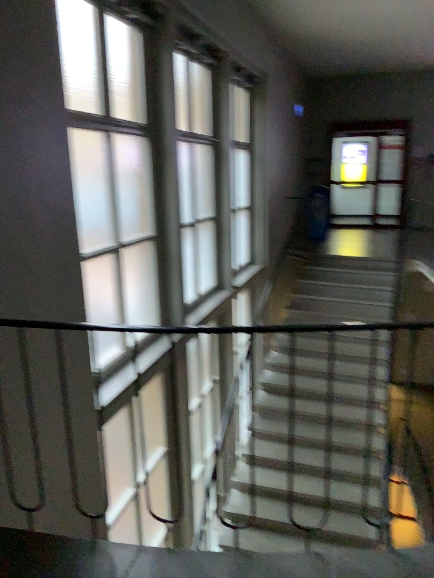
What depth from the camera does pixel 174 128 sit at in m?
4.01

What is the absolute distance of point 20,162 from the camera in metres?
2.19

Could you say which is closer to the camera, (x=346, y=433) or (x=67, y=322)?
(x=346, y=433)

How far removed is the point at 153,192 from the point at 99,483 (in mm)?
2360

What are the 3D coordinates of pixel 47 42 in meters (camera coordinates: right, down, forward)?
(-0.82, -1.16, 2.33)

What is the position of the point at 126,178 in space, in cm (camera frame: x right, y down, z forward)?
(-73, -85, 392)

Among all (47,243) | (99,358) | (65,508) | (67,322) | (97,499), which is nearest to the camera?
(67,322)

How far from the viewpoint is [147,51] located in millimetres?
3846

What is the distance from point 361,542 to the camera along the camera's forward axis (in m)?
1.86

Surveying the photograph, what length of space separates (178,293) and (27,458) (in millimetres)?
2266

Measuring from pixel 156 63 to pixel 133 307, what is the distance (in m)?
2.07

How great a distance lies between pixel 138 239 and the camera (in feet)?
13.9

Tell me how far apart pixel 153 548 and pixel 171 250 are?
273 cm

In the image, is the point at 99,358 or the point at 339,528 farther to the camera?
the point at 99,358

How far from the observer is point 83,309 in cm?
290

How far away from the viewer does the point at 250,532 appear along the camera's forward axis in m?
1.89

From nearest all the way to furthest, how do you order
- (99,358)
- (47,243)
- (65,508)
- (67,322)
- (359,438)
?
(359,438)
(67,322)
(47,243)
(65,508)
(99,358)

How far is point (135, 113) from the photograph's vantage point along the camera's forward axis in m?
3.80

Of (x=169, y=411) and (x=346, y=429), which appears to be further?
(x=169, y=411)

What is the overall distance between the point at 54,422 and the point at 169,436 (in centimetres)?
214

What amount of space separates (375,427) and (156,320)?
115 inches

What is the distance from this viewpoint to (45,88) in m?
2.33

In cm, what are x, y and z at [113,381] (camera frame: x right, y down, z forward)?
(-73, 70, 342)
